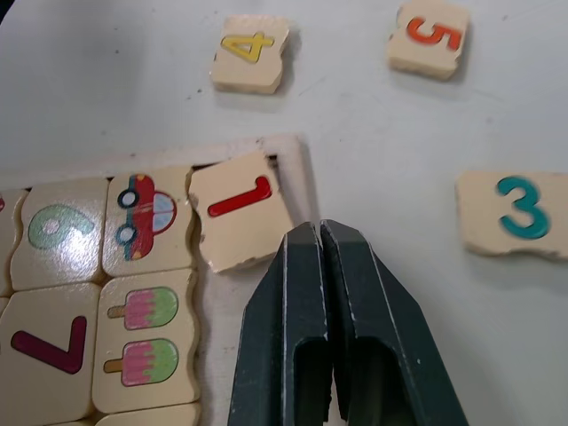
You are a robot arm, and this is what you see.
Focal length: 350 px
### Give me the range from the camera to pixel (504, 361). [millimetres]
Roughly 94 mm

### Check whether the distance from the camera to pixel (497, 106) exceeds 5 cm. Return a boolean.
True

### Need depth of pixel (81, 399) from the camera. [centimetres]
Roughly 9.2 cm

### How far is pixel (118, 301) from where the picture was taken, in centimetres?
Roughly 10.2 cm

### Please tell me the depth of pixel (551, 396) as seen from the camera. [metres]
Roughly 0.091 m

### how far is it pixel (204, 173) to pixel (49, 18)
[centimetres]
Roughly 12.0 cm

